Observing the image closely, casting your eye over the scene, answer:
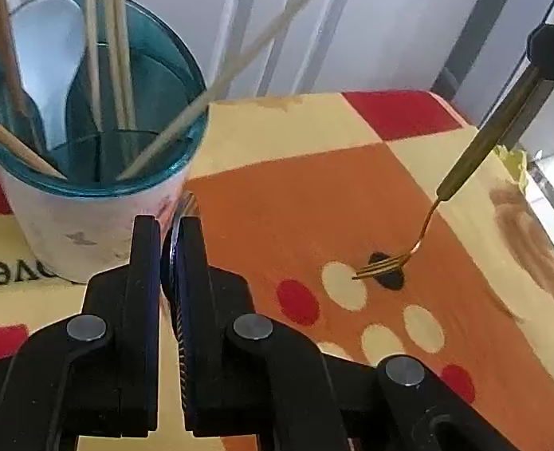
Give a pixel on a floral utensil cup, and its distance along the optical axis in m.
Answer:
[82,218], 0.218 m

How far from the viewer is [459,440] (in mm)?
69

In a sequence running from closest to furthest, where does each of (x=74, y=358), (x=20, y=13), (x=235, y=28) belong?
(x=74, y=358) < (x=20, y=13) < (x=235, y=28)

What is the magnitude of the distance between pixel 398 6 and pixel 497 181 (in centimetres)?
42.2

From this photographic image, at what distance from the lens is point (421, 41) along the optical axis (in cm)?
87.0

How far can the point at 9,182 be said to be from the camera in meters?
0.206

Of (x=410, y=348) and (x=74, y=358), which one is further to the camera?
(x=410, y=348)

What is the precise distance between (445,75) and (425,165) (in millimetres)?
664

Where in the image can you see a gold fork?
[449, 190]

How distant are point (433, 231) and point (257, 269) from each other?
0.167 meters

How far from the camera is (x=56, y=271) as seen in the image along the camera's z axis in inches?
11.34

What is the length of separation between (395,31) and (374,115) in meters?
0.416

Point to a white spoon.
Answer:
(46,50)

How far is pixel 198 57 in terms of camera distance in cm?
66.8

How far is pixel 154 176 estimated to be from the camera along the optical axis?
220 mm

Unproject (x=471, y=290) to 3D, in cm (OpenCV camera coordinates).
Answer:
(16.5, 6.1, 39.2)

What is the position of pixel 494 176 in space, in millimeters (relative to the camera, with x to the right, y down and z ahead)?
(235, -40, 490)

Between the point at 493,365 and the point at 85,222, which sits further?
the point at 493,365

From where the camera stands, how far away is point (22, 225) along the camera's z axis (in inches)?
9.82

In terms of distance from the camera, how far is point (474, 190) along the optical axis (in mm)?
466
